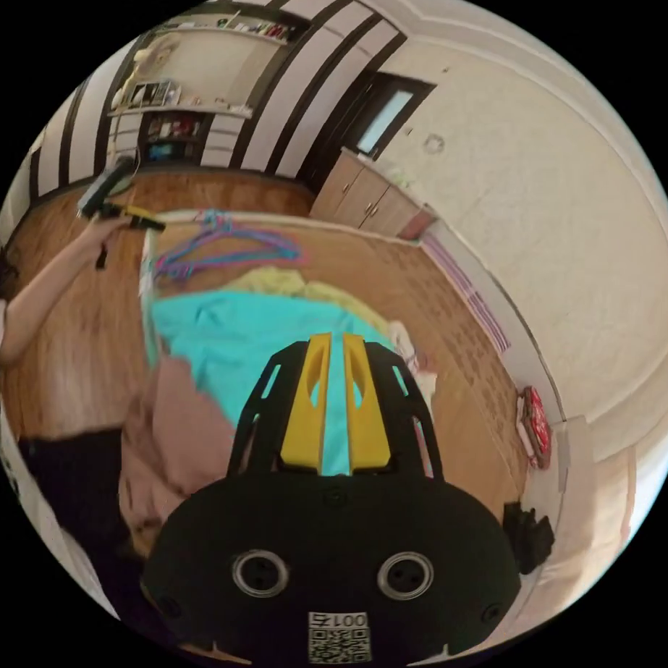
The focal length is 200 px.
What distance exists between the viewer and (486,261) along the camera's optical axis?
146.1 centimetres

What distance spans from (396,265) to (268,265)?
0.898m

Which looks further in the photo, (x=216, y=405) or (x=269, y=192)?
(x=269, y=192)

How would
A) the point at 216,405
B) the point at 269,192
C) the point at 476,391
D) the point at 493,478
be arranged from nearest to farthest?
the point at 216,405
the point at 493,478
the point at 476,391
the point at 269,192

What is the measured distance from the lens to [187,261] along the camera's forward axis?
452 millimetres

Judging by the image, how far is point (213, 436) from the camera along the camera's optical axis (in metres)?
0.307

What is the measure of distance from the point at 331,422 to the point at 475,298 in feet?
6.018

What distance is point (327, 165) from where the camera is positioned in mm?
2342

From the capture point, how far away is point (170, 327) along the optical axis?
0.326 meters

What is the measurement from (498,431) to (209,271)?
1549 mm

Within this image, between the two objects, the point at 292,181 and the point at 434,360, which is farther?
the point at 292,181

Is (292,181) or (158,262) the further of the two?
(292,181)

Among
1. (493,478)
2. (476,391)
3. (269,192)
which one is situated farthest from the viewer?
(269,192)

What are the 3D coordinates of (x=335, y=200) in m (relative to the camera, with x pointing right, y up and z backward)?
(0.017, 1.458, -1.972)

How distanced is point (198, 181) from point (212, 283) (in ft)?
7.884

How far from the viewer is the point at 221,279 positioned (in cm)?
48.7

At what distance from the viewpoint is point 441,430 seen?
641mm

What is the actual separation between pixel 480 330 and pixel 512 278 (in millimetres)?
557

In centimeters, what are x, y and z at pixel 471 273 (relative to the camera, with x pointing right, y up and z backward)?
(126.4, 56.5, -158.7)

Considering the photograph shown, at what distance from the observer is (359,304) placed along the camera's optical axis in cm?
68.5

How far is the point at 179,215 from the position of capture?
53.0cm

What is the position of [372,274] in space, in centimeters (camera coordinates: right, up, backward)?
(18.6, 28.9, -95.9)

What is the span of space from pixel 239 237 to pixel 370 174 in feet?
5.590
